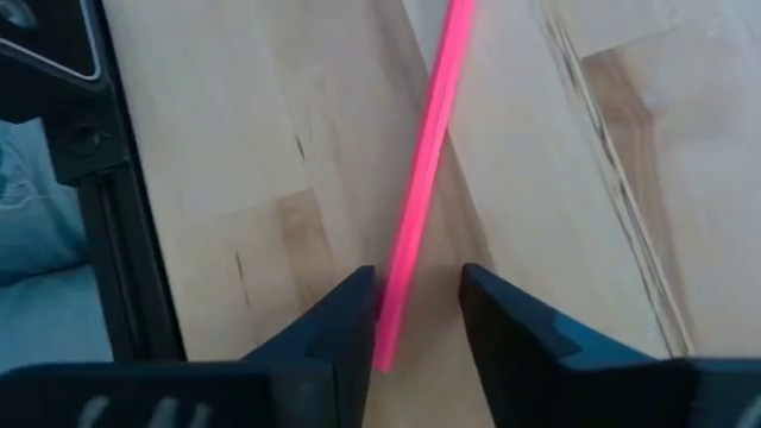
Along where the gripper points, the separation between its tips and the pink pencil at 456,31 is 1.7 centimetres.
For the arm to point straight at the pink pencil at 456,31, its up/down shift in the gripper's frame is 6.5 centimetres up.
